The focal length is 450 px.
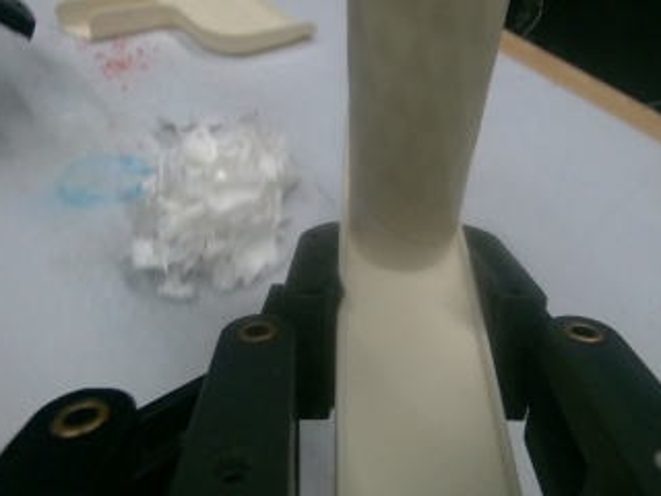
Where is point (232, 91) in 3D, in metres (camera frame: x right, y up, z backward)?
(-0.075, 0.120, -0.350)

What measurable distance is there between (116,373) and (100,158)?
0.149m

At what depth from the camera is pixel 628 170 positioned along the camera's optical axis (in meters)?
0.344

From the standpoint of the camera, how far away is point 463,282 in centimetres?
8.7

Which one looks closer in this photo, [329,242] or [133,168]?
[329,242]

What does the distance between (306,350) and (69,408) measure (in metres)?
0.035

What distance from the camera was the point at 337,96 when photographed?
1.190ft

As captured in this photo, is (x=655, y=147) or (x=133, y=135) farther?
(x=655, y=147)

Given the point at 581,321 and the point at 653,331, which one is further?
the point at 653,331

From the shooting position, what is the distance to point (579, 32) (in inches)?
60.60

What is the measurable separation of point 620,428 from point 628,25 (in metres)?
1.816

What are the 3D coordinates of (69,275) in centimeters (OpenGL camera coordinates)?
(-13.0, -1.4, -23.2)

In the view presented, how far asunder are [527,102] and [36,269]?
38.8 cm

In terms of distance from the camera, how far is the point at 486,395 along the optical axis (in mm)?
72

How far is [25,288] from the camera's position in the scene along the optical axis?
0.739ft

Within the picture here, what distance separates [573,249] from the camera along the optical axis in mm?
281

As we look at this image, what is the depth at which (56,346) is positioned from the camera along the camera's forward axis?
8.19 inches
